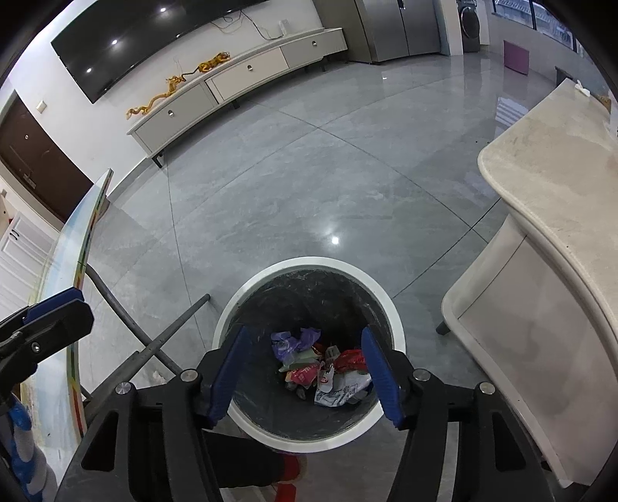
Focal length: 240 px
1. Looking at this photo, what's the depth of the surface at (214, 99)? Measure in mm. Leave out the unit.
1283
2. how far is it the surface at (226, 246) to the surface at (311, 117)
Measure in mm. Leave out the unit.
813
3. Could you estimate how much farther the surface at (311, 117) is from the camera than the surface at (162, 259)? Measure in mm. Leave out the unit.
177
4. Along the viewing direction, how far away is the surface at (247, 373)? Measure in mm. Leave out the unit.
331
5. How far does the surface at (500, 250) lie from the point of view of this shot? Measure in mm. Leave out the unit.
180
6. I want to know how far the surface at (162, 259) is from the surface at (247, 373). Measure in mm. Leave out the unit.
770
7. What's the distance to the surface at (396, 83) from the camera position? Measure in mm. Leave out the unit.
1071
8. Compute the depth of the surface at (226, 246) in camera coordinates. Measure in mm. Leave out the unit.
772
